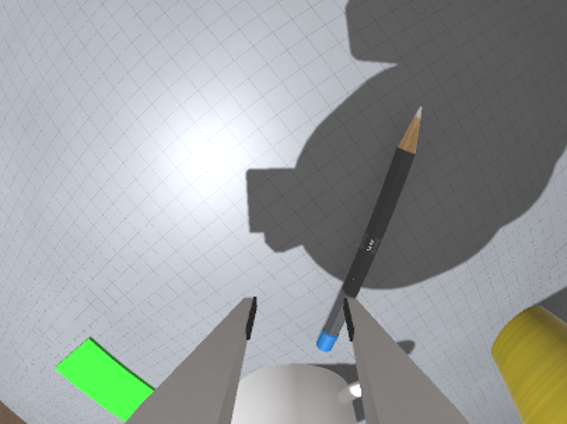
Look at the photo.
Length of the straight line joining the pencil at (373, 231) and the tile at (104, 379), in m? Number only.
0.221

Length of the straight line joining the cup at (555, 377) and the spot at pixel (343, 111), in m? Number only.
0.193

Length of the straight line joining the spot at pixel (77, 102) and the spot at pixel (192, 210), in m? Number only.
0.079

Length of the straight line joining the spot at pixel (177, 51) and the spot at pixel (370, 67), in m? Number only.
0.081

